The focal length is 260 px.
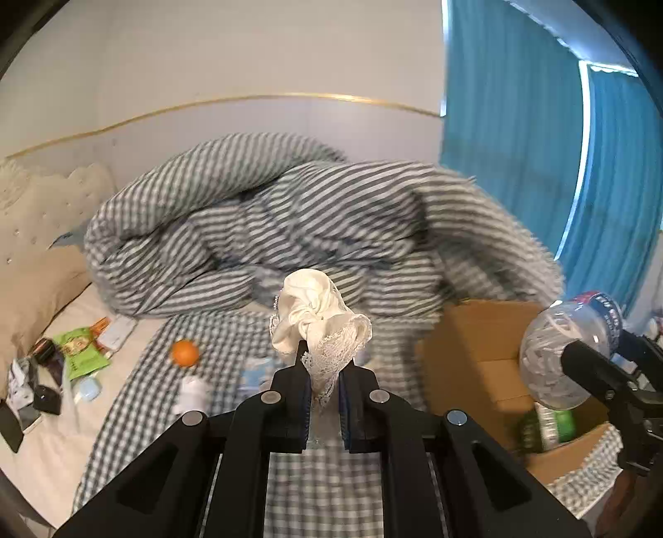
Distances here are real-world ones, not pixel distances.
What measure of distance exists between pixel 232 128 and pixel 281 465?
138.7 centimetres

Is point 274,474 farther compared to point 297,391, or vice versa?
point 274,474

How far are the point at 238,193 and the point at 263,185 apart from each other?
6.2 centimetres

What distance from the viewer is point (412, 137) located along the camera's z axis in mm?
1144

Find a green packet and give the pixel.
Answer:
(551, 426)

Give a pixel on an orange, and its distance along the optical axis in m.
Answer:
(185, 353), 0.418 m

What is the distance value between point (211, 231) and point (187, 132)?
1023 mm

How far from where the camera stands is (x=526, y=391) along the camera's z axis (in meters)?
0.358

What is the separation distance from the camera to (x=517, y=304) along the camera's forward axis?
0.370m

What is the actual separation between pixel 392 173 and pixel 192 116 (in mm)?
1226

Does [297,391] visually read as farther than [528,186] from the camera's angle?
No

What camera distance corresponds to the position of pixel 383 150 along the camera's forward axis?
1.188m

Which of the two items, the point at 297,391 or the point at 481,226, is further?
the point at 481,226

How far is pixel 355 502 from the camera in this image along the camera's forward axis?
9.33 inches

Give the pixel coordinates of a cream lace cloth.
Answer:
[317,319]

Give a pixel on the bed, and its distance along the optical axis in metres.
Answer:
[327,488], 0.256 metres

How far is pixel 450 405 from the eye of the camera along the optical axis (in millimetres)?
286

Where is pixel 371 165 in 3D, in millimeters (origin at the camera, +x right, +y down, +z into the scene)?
(94, -226, 445)

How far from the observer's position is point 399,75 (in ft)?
3.120

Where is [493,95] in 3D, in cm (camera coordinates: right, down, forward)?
(106.2, -116.5, 98.2)

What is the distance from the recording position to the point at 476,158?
1.231 m
